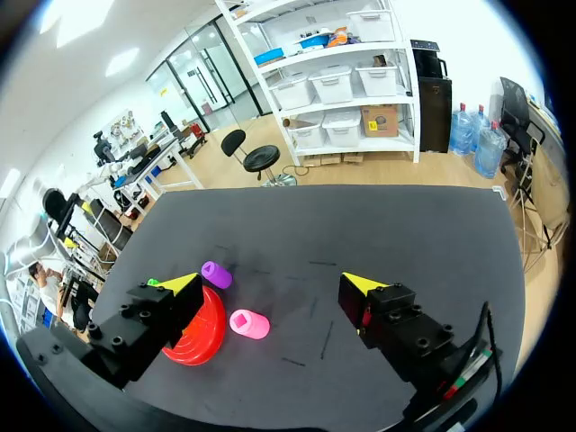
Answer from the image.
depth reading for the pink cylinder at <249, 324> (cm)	21
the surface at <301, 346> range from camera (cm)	21
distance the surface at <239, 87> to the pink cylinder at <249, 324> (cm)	410
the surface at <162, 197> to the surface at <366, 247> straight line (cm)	82
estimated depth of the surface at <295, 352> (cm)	21
